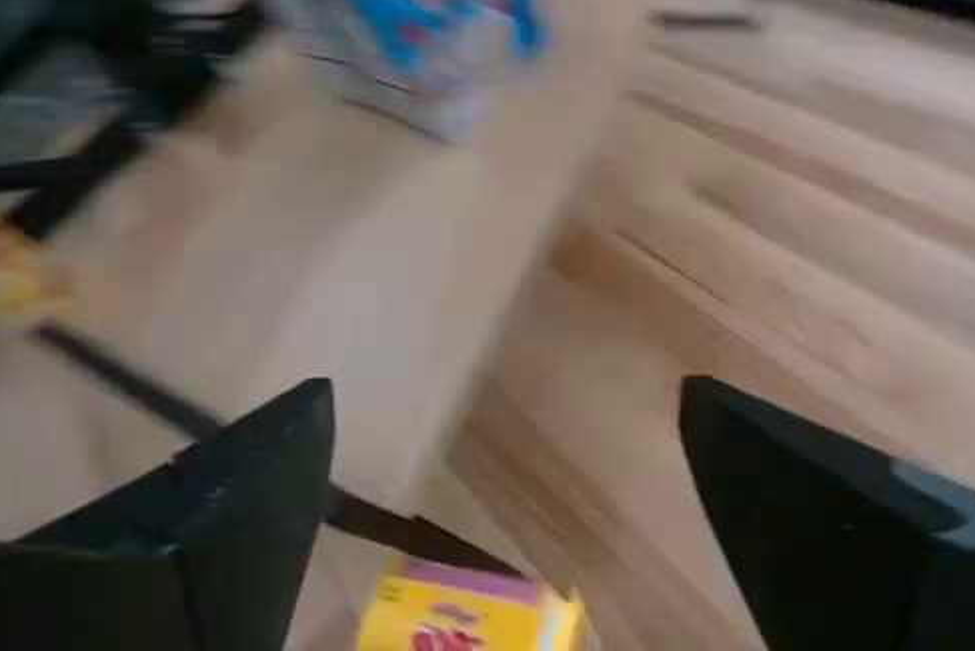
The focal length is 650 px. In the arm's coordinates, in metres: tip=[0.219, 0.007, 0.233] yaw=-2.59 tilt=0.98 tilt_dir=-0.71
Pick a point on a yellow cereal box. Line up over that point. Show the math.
Yellow cereal box: pixel (443, 609)
Where the gripper would land: (701, 587)
Offset right in the picture ≈ -0.073 m
Offset up in the picture ≈ -0.017 m
Picture right, in the arm's axes = (cos(yaw), sin(yaw)) = (cos(-2.59), sin(-2.59)) = (-0.852, -0.524)
Picture up, in the arm's axes = (-sin(yaw), cos(yaw)) = (0.524, -0.852)
Move = offset right × picture right + offset up × picture up = -0.073 × (-0.852, -0.524) + (-0.017) × (0.524, -0.852) = (0.053, 0.053) m
Target = tip + move = (0.219, 0.007) + (0.053, 0.053) = (0.272, 0.060) m
Distance to move = √(0.053² + 0.053²) = 0.075 m
Lined up already (within 0.02 m)? 0.075 ≥ 0.02, so no
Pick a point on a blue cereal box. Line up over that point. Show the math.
Blue cereal box: pixel (403, 3)
Where the gripper would land: (701, 587)
Offset right in the picture ≈ -0.056 m
Offset up in the picture ≈ 0.198 m
Picture right, in the arm's axes = (cos(yaw), sin(yaw)) = (cos(-2.59), sin(-2.59)) = (-0.852, -0.524)
Picture up, in the arm's axes = (-sin(yaw), cos(yaw)) = (0.524, -0.852)
Move = offset right × picture right + offset up × picture up = -0.056 × (-0.852, -0.524) + 0.198 × (0.524, -0.852) = (0.151, -0.139) m
Target = tip + move = (0.219, 0.007) + (0.151, -0.139) = (0.370, -0.132) m
Distance to move = √(0.151² + (-0.139)²) = 0.205 m
Lined up already (within 0.02 m)? 0.205 ≥ 0.02, so no
